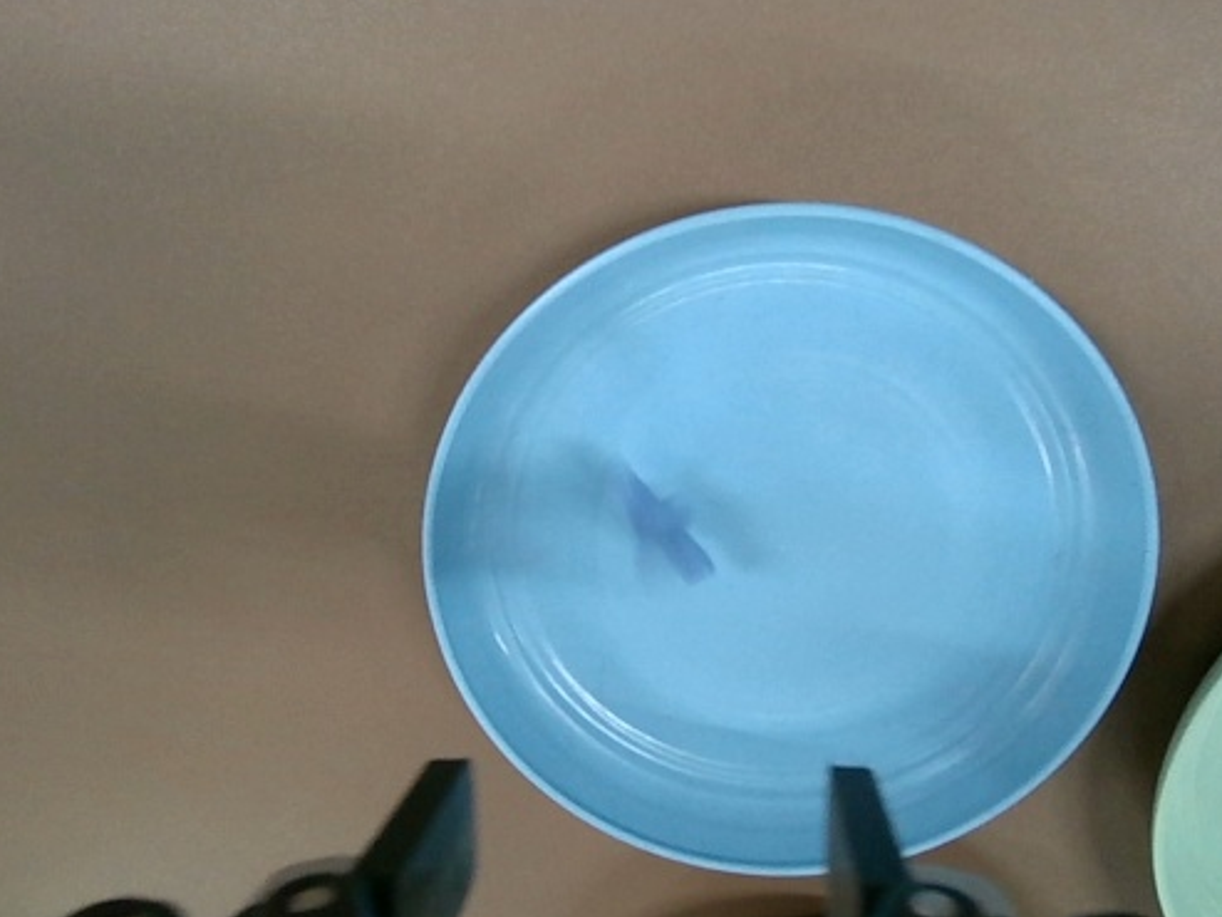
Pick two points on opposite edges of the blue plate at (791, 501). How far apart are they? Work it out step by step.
True span ≈ 19.3 cm
Edges: (432, 611), (1145, 461)
Span in the image = √((1145 − 432)² + (611 − 461)²) = 729 px
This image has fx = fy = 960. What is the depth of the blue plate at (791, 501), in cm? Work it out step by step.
Distance = focal length × true span / span in the image = 960 × 19.3 / 729 = 25.4 cm
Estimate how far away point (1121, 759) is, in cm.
30.4
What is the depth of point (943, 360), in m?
0.257
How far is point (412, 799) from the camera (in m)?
0.140
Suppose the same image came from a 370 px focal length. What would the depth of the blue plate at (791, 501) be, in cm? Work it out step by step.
Distance = focal length × true span / span in the image = 370 × 19.3 / 729 = 9.8 cm
